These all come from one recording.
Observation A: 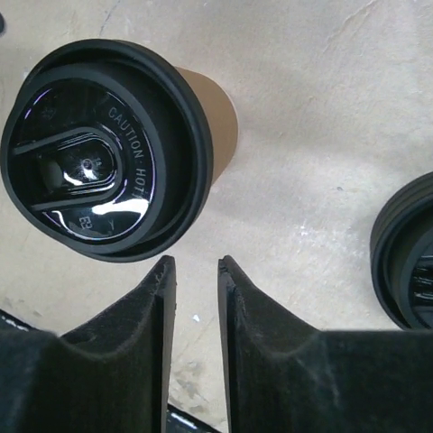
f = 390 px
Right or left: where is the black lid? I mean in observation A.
left
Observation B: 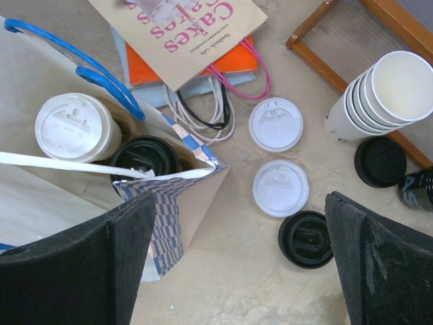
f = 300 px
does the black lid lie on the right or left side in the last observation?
right
